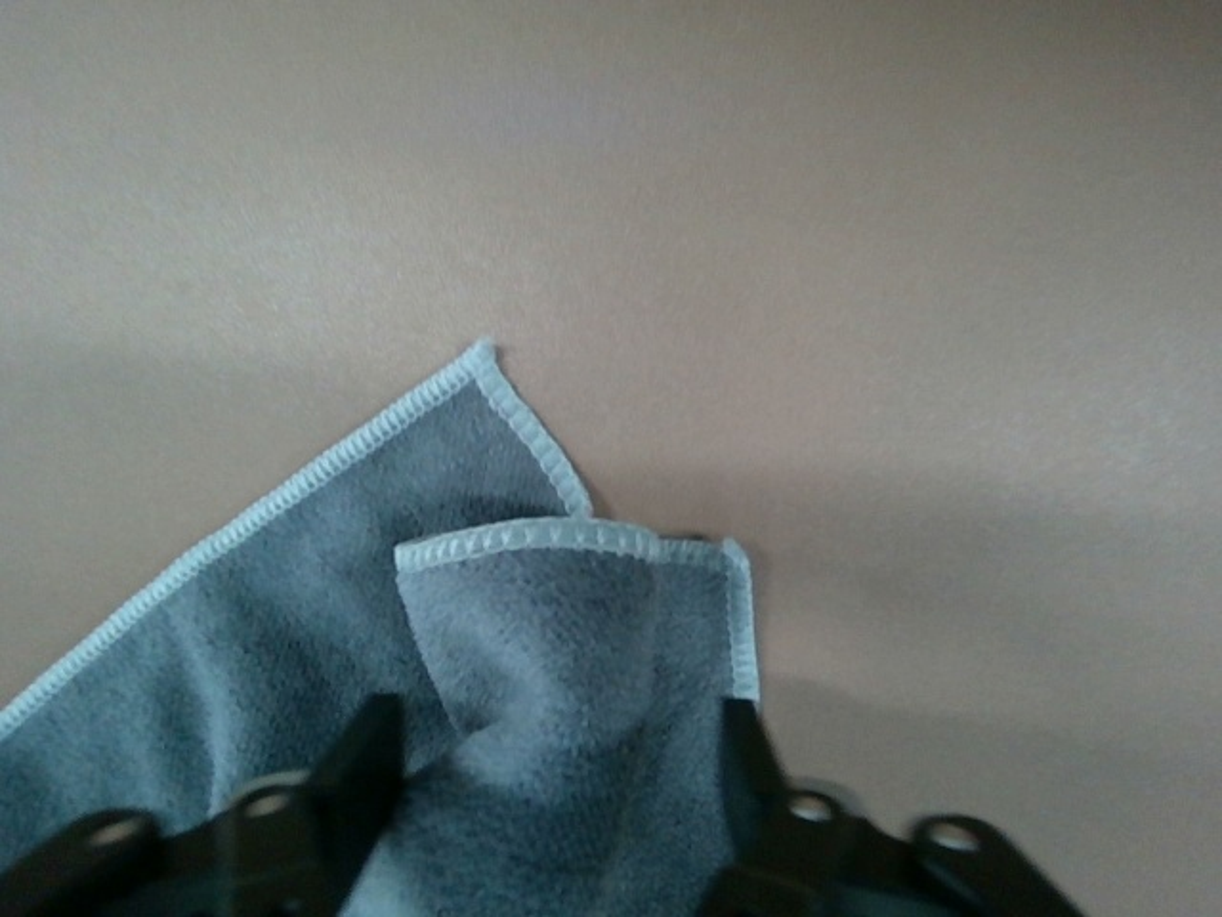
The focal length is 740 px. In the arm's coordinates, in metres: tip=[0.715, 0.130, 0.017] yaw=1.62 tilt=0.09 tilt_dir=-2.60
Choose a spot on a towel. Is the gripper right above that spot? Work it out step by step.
Towel: pixel (554, 669)
Going straight down, the gripper lands at: (567, 730)
Offset right in the image ~ 0.001 m
Offset up in the image ~ 0.025 m
Image right, in the arm's axes = (cos(yaw), sin(yaw)) = (cos(1.62), sin(1.62)) = (-0.049, 0.999)
Image up, in the arm's axes = (-sin(yaw), cos(yaw)) = (-0.999, -0.049)
Move = offset right * image right + offset up * image up = 0.001 * (-0.049, 0.999) + 0.025 * (-0.999, -0.049) = (-0.025, 0.000) m
New position = tip + move = (0.715, 0.130) + (-0.025, 0.000) = (0.690, 0.130) m
Length of the move = sqrt((-0.025)**2 + 0.000**2) = 0.025 m
Lined up (within 0.02 m)? 0.025 >= 0.02, so no
